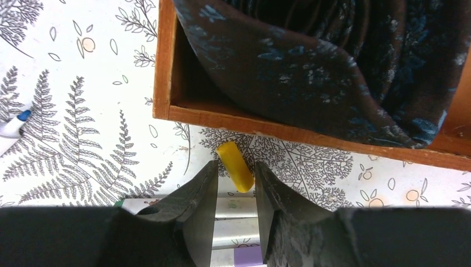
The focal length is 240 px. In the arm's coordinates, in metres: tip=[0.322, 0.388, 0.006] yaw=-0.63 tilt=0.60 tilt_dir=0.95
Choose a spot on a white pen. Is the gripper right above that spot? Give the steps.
White pen: pixel (10, 136)
Spot straight below the gripper: (236, 164)
Error right in the image ≈ -0.134 m
Error up in the image ≈ 0.020 m
Image right, in the arm's axes = (cos(yaw), sin(yaw)) = (cos(-0.63), sin(-0.63)) = (0.808, -0.589)
Image up, in the arm's axes = (-sin(yaw), cos(yaw)) = (0.589, 0.808)
Move = error right × image right + error up × image up = -0.134 × (0.808, -0.589) + 0.020 × (0.589, 0.808) = (-0.096, 0.095) m
Goal = tip + move = (0.322, 0.388) + (-0.096, 0.095) = (0.226, 0.483) m
Distance to move = √((-0.096)² + 0.095²) = 0.135 m
Lined up (within 0.02 m)? 0.135 ≥ 0.02, so no
